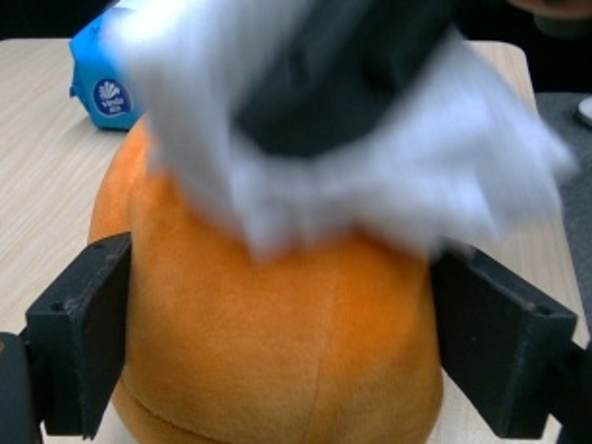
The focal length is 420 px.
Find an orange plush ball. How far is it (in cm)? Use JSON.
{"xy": [282, 369], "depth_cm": 6.9}
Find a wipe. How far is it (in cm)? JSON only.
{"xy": [450, 174], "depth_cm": 6.4}
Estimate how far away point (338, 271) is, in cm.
7.1
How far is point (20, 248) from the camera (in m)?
0.247
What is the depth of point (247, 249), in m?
0.072
